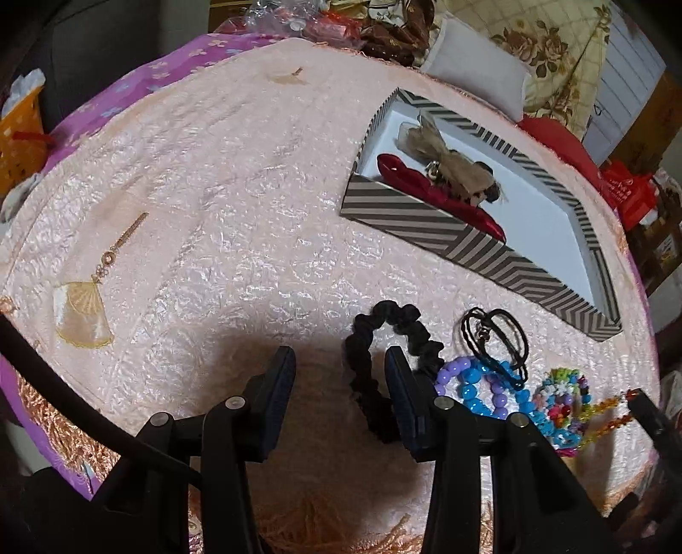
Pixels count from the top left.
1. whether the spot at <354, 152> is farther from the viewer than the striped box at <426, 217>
yes
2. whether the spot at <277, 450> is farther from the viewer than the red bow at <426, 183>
no
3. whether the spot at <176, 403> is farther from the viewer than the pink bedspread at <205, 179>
no
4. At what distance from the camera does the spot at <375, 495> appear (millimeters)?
99 mm
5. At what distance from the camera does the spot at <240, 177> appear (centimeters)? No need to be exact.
17 cm
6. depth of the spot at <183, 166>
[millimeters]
170 mm
